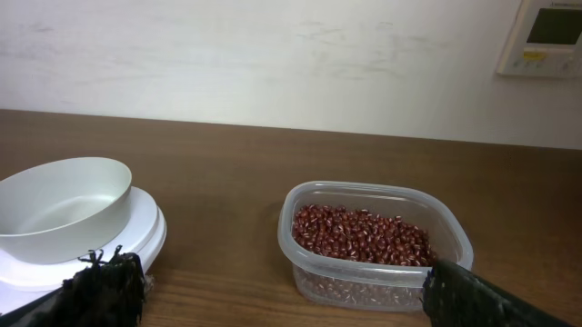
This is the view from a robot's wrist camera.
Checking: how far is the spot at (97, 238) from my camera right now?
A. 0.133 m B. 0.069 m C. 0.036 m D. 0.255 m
D
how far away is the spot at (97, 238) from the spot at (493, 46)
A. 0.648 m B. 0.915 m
A
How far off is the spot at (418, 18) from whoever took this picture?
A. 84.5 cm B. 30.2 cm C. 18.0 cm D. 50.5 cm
D
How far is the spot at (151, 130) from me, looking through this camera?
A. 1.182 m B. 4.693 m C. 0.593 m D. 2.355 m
C
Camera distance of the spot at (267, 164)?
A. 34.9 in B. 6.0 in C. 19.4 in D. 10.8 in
C
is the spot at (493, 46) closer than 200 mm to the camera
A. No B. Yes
A
